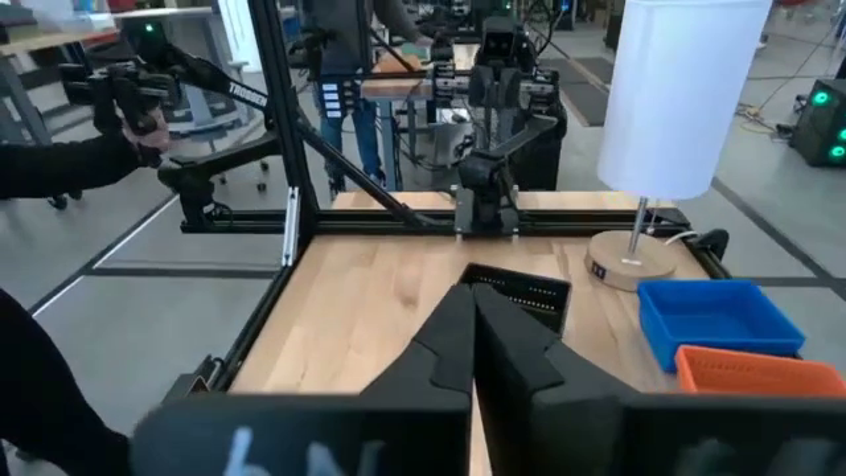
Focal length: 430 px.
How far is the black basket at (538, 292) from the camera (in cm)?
62.5
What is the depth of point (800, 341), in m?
0.499
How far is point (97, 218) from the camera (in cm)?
279.8
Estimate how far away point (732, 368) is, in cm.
49.3
